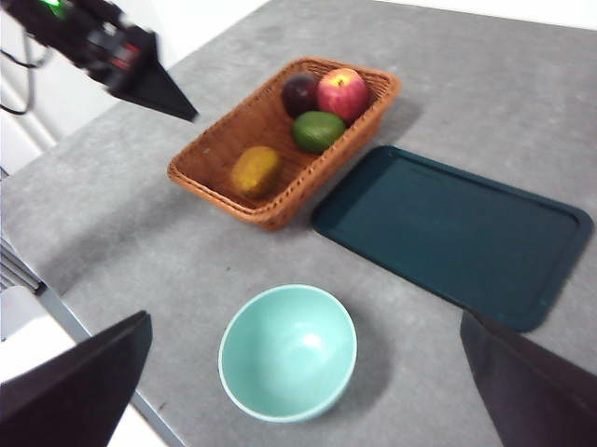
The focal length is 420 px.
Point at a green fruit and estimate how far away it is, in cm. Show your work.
Location: (317, 130)
Edge pixels: (298, 145), (334, 114)
Apparent size = √((334 - 298)² + (145 - 114)²) = 48 px
Real size ≈ 6.2 cm
Depth = focal length × real size / apparent size = 420 × 6.2 / 48 = 54.2 cm
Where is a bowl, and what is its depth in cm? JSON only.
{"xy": [287, 352], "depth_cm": 41.5}
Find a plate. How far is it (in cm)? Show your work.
Location: (452, 232)
Edge pixels: (341, 179), (567, 278)
Apparent size = √((567 - 341)² + (278 - 179)²) = 247 px
Real size ≈ 26.9 cm
Depth = focal length × real size / apparent size = 420 × 26.9 / 247 = 45.7 cm
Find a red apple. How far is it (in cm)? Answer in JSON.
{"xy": [344, 93], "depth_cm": 54.0}
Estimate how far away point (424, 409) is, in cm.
35.6
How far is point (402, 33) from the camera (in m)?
0.749
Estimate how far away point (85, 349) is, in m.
0.097
